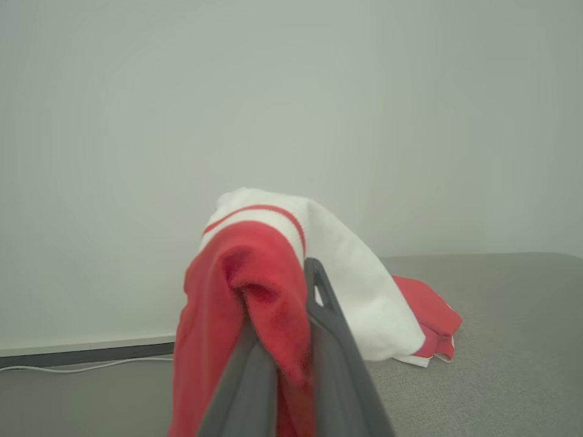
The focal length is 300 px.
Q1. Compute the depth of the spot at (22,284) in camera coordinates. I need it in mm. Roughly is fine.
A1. ~685 millimeters

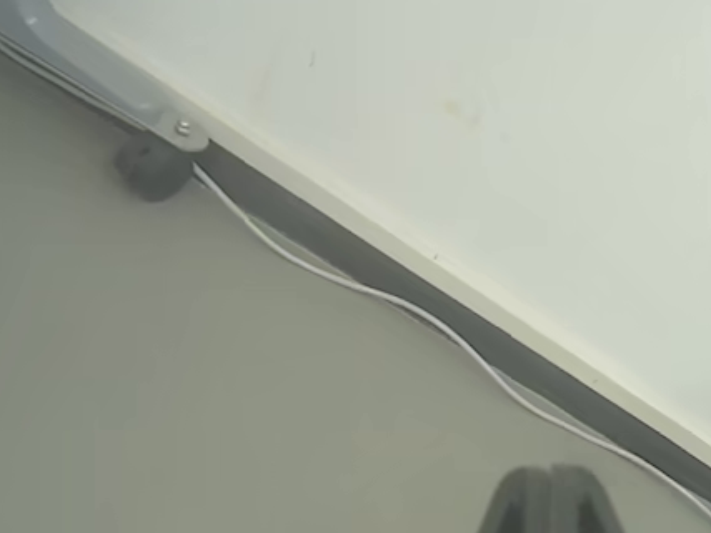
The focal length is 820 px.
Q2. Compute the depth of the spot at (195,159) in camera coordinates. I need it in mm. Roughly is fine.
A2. ~832 millimeters

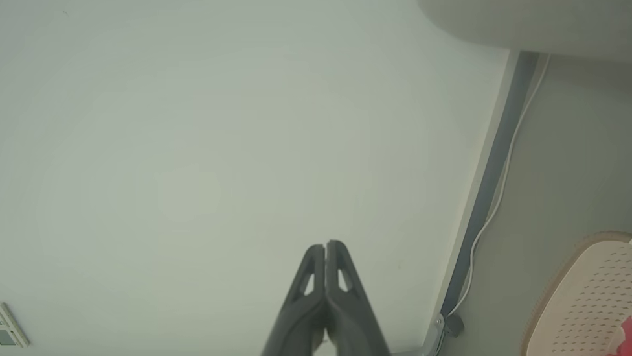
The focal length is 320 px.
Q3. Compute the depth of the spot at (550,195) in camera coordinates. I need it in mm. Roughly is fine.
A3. ~622 millimeters

